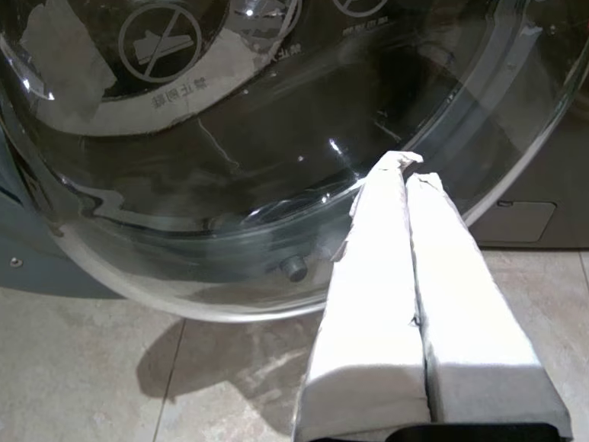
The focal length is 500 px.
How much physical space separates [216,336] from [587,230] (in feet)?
2.094

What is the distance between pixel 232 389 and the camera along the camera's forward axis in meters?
0.784

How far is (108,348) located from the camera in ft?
2.788

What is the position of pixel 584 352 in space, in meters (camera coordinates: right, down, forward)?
(0.455, 0.208, 0.740)

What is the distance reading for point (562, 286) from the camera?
31.87 inches

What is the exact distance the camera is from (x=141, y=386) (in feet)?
2.639

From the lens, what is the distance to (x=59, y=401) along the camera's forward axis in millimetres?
808

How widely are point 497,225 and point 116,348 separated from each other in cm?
64.9

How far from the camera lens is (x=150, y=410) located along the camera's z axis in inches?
30.78

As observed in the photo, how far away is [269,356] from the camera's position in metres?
0.808

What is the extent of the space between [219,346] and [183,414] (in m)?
0.113

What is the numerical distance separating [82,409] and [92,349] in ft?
0.310

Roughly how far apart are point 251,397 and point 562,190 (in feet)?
1.845

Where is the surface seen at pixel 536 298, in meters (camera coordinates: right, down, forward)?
(0.406, 0.131, 0.803)

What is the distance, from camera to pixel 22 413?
2.638 ft

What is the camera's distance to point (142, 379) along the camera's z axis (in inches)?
31.93

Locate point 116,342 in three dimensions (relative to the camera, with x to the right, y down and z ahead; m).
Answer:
(-0.284, 0.195, 0.854)
